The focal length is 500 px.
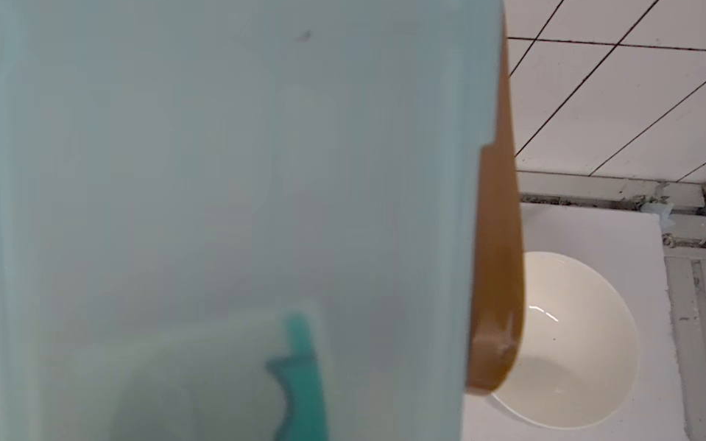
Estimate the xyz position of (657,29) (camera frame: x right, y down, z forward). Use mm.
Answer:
(174, -102, 366)

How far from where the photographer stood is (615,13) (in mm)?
354

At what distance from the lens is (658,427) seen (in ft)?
1.452

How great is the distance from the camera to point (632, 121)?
45.2 centimetres

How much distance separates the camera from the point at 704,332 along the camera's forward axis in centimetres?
49.8

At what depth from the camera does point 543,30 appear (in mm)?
364

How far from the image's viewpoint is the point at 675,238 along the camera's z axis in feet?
1.736

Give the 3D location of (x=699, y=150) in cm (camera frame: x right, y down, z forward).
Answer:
(27.3, -4.7, 49.6)

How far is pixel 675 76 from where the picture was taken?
408 mm

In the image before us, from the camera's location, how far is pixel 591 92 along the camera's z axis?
419mm

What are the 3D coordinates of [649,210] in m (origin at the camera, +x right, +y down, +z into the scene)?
(0.257, -0.003, 0.528)

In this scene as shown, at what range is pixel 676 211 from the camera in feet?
1.788
